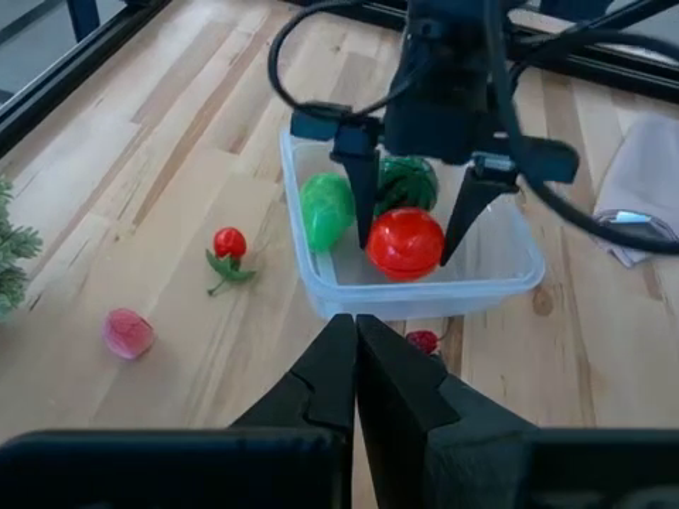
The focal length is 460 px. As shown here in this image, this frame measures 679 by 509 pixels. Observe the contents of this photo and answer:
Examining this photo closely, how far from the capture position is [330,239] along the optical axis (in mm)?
354

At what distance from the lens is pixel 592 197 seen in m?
0.482

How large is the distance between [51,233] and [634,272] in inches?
19.50

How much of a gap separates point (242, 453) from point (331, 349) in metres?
0.050

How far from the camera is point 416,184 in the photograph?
368 mm

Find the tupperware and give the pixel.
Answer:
(485, 283)

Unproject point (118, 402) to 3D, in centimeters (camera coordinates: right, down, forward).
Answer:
(-13.6, 9.1, 27.2)

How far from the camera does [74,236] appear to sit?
340 mm

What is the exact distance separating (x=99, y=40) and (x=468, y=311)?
0.464 m

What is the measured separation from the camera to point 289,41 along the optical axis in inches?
22.67

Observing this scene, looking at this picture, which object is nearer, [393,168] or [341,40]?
[393,168]

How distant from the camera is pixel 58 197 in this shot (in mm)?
360

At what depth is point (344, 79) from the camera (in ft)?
1.775

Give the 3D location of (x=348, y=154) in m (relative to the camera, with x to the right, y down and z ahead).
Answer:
(0.006, -0.069, 0.318)

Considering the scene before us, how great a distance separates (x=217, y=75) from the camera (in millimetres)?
503

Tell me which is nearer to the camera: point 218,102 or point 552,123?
point 218,102

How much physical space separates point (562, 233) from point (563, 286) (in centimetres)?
6.5

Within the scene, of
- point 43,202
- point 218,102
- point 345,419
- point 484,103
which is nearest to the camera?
point 345,419
